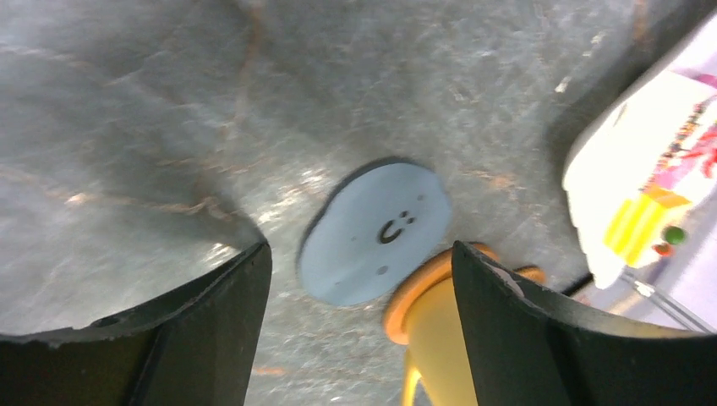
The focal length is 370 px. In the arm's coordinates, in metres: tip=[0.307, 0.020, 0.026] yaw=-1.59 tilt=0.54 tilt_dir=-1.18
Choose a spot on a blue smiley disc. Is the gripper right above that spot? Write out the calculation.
Blue smiley disc: pixel (377, 232)
Where the gripper would land: (339, 223)
Offset right in the picture ≈ 0.020 m
Offset up in the picture ≈ -0.015 m
Picture right, in the arm's axes = (cos(yaw), sin(yaw)) = (cos(-1.59), sin(-1.59)) = (-0.019, -1.000)
Picture up, in the arm's axes = (-sin(yaw), cos(yaw)) = (1.000, -0.019)
Move = offset right · picture right + offset up · picture up = 0.020 · (-0.019, -1.000) + (-0.015) · (1.000, -0.019) = (-0.015, -0.020) m
Target = tip + move = (0.307, 0.020) + (-0.015, -0.020) = (0.292, 0.000) m
Distance to move = √((-0.015)² + (-0.020)²) = 0.025 m
Lined up (within 0.02 m)? 0.025 ≥ 0.02, so no
